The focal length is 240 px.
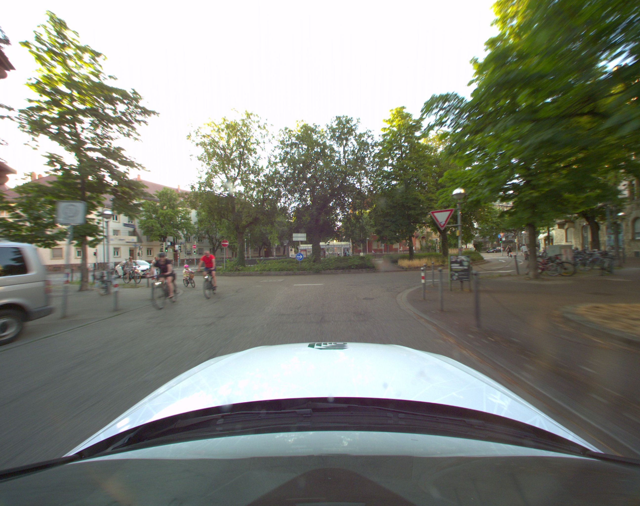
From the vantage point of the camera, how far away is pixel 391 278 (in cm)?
1285

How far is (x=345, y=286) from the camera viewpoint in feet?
34.1

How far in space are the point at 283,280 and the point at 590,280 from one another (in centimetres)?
1360

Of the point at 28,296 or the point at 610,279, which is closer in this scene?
the point at 28,296

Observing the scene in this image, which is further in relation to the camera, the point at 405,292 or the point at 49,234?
the point at 49,234

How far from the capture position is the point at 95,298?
29.9 feet

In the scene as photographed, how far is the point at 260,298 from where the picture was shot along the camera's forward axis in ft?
26.8

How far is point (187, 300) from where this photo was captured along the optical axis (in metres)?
8.38

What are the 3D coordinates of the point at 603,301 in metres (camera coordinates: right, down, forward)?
(6.99, 1.22, 6.01)

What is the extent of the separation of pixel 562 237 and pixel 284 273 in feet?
131

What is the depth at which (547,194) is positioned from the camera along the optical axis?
8.80m

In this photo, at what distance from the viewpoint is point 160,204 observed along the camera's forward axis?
45.9 meters

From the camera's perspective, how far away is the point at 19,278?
15.8 ft

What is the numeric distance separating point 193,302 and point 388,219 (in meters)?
16.4

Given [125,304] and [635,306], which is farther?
[125,304]

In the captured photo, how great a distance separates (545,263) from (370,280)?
8818 mm

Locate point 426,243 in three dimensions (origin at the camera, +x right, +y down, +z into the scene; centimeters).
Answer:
(3000, -236, 7040)

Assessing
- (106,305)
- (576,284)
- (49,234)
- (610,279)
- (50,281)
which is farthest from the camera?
(49,234)

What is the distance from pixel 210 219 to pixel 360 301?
1813 cm

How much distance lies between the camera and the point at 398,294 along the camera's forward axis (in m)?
8.24

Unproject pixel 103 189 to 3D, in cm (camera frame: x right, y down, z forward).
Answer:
(-968, -270, 1049)

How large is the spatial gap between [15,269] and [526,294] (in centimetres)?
1257

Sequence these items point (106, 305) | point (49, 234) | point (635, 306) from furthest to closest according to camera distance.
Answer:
point (49, 234) > point (106, 305) > point (635, 306)
